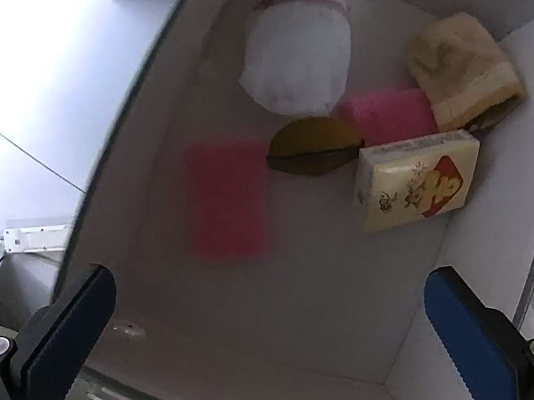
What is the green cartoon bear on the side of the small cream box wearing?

The cartoon figure on the cream box isn't green; it is yellow-orange with red.

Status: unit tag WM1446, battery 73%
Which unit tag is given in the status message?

WM1446

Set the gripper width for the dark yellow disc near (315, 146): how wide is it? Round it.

Roughly 2 in.

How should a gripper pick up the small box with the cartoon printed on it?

Grip its opposite sides gently

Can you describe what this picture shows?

A gripper with dark blue pads reaches over a pale bin holding a small cream box with a cartoon, pink pieces, a dark yellow object, a tan cloth-like item and a whitish bundle.

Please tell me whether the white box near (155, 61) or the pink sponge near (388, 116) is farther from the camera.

The pink sponge.

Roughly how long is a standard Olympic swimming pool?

50 metres

